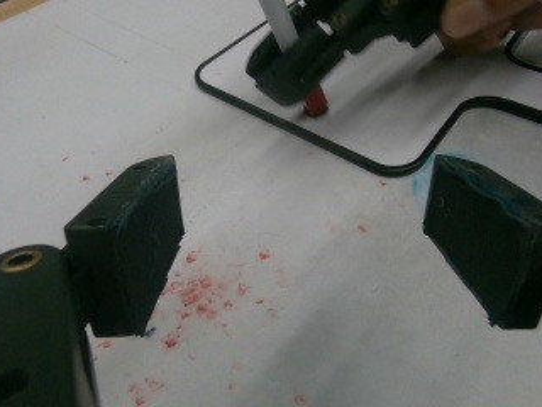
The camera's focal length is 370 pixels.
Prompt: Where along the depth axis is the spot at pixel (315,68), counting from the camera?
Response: 17.3 cm

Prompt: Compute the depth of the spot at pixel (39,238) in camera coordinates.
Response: 18.1 cm

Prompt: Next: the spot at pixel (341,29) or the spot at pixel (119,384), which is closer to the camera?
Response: The spot at pixel (119,384)

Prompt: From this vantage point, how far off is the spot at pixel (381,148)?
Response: 19.0 cm

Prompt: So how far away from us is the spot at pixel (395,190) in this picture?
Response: 17.6 cm

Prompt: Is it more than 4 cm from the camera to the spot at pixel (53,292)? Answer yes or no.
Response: Yes

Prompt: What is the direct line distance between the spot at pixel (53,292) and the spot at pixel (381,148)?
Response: 16.4 cm

